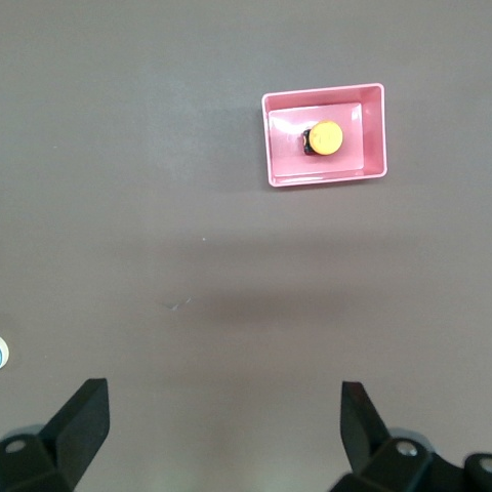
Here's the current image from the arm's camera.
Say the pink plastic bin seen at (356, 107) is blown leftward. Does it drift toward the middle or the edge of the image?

the middle

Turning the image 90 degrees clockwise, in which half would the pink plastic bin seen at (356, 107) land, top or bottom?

bottom

